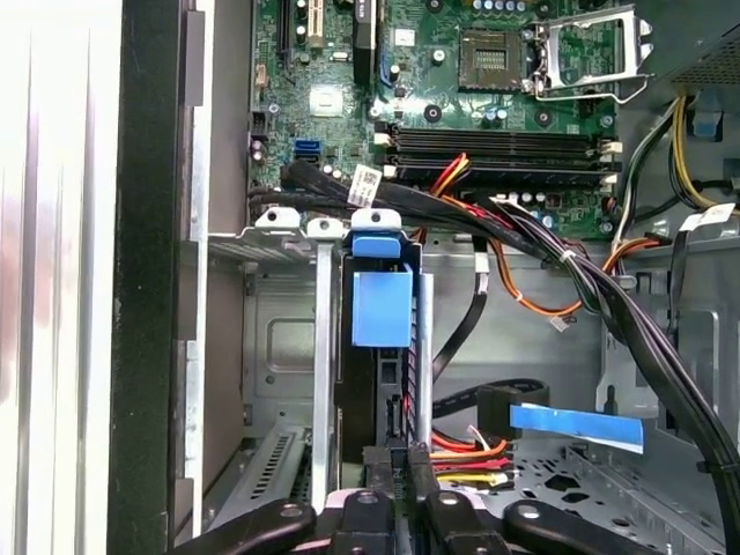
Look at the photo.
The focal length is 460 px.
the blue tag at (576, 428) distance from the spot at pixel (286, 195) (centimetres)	18.5
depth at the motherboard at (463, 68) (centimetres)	30.3
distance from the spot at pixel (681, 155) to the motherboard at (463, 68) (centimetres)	14.9
